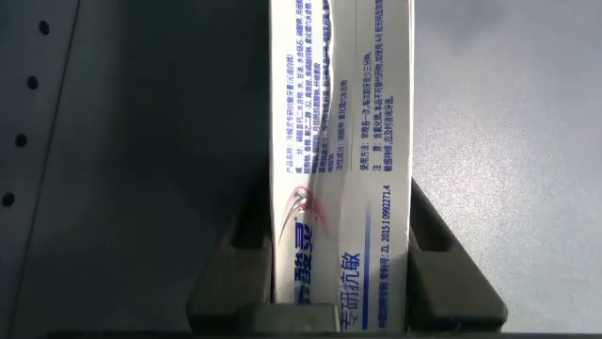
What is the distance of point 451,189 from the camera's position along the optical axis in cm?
12.4

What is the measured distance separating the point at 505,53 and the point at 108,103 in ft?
0.553

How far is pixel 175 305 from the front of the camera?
0.404 ft

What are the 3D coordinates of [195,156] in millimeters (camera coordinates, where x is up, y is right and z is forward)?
(7, -44, 128)

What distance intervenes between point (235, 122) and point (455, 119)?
9.2cm

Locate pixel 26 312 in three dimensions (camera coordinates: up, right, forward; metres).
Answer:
(-0.053, -0.105, 0.117)

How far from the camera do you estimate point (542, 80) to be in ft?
0.433

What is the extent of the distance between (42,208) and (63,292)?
3.4 centimetres

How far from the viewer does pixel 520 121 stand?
0.130 meters

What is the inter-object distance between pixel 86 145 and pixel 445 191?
14.7 centimetres

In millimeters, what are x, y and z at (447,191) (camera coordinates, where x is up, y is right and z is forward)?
(-7, 59, 124)

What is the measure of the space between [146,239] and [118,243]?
11 millimetres

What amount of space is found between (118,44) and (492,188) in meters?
0.168

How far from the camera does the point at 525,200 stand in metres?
0.128

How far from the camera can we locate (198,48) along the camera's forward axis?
5.21 inches

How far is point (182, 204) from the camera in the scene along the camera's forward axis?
0.414 feet

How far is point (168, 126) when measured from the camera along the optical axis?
5.04 inches

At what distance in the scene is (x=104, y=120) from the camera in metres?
0.125
